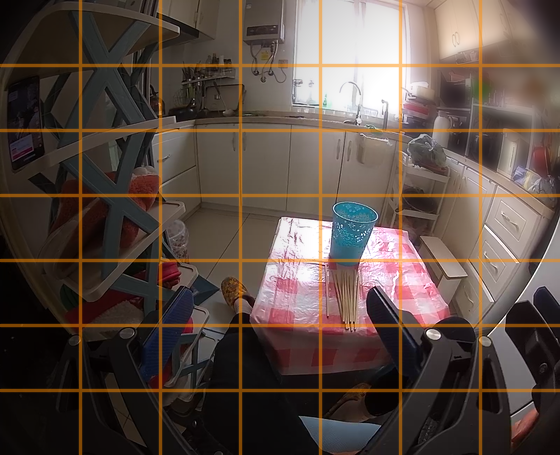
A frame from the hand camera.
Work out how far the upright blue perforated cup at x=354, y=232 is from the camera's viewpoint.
56 centimeters
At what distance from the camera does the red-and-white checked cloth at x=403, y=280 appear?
56 centimeters
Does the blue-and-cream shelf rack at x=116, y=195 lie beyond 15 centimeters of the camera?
yes
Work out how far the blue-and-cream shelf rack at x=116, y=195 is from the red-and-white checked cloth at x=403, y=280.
71 centimeters
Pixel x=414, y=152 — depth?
109 centimeters
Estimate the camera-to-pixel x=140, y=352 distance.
6 centimeters
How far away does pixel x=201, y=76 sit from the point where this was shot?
158 centimeters
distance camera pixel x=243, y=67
159 centimeters
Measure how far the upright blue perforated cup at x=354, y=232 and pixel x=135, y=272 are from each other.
52 centimeters
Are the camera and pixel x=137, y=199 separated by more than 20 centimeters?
yes
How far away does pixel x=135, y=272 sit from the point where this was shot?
30 centimeters
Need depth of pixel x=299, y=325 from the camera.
44 centimeters
